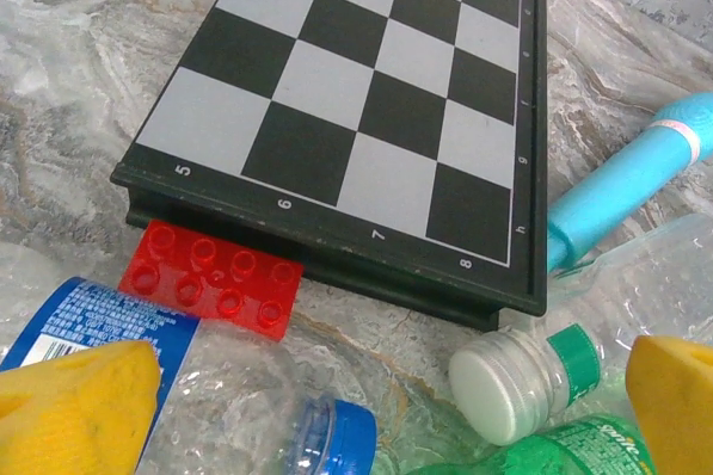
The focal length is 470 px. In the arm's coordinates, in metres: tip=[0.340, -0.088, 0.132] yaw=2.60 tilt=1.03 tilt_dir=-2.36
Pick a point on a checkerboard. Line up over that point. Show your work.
Checkerboard: pixel (349, 108)
Going straight down, the gripper lands at: (287, 412)
Offset right in the picture: about 0.008 m
Offset up in the picture: about 0.124 m
Picture right, in the arm's axes = (cos(yaw), sin(yaw)) = (cos(2.60), sin(2.60)) = (-0.857, 0.516)
Picture up, in the arm's axes = (-sin(yaw), cos(yaw)) = (-0.516, -0.857)
Move = offset right * picture right + offset up * picture up = 0.008 * (-0.857, 0.516) + 0.124 * (-0.516, -0.857) = (-0.071, -0.102) m
Target = tip + move = (0.340, -0.088) + (-0.071, -0.102) = (0.269, -0.190) m
Length of the move = sqrt((-0.071)^2 + (-0.102)^2) = 0.124 m
Already lined up (within 0.02 m)? 0.124 >= 0.02, so no
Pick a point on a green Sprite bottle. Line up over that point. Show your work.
Green Sprite bottle: pixel (596, 444)
Going straight down, the gripper lands at: (287, 412)
Offset right in the picture: about 0.106 m
Offset up in the picture: about -0.011 m
Picture right, in the arm's axes = (cos(yaw), sin(yaw)) = (cos(2.60), sin(2.60)) = (-0.857, 0.516)
Picture up, in the arm's axes = (-sin(yaw), cos(yaw)) = (-0.516, -0.857)
Move = offset right * picture right + offset up * picture up = 0.106 * (-0.857, 0.516) + (-0.011) * (-0.516, -0.857) = (-0.085, 0.064) m
Target = tip + move = (0.340, -0.088) + (-0.085, 0.064) = (0.255, -0.024) m
Length of the move = sqrt((-0.085)^2 + 0.064^2) = 0.106 m
Already lined up (within 0.02 m)? 0.106 >= 0.02, so no
